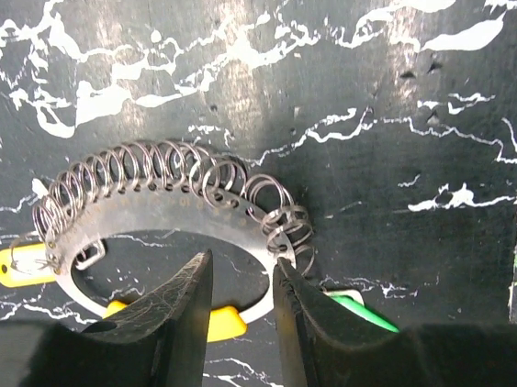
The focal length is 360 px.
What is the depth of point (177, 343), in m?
0.078
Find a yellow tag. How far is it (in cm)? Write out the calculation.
Location: (32, 271)
Endpoints: (20, 247), (26, 285)
Size in the image = sqrt((26 - 20)**2 + (285 - 247)**2) = 38 px
True size ~ 2.3 cm
Depth = focal length * true size / size in the image = 360 * 2.3 / 38 = 21.8 cm
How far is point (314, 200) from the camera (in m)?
0.165
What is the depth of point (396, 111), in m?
0.147
